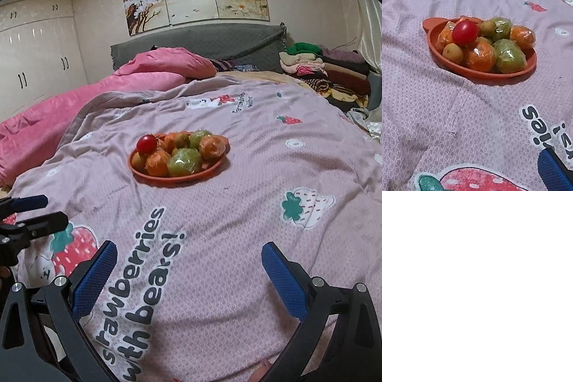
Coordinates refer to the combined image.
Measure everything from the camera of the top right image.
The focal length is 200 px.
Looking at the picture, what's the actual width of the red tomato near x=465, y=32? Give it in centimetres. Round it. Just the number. 3
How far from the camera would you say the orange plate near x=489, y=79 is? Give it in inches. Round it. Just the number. 9
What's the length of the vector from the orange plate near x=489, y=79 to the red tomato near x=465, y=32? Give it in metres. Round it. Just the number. 0.06
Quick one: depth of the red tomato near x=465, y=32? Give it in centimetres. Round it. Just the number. 22
